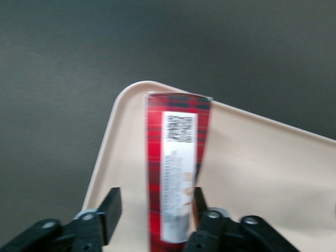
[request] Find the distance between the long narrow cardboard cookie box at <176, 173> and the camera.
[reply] 12.0 cm
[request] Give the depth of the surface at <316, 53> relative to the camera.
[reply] 23.9 cm
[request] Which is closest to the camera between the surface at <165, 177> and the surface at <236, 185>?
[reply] the surface at <165, 177>
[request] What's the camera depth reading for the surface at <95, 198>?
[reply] 21.2 cm
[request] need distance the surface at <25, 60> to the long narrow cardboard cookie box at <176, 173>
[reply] 20.4 cm
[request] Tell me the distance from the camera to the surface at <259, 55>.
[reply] 23.4 cm
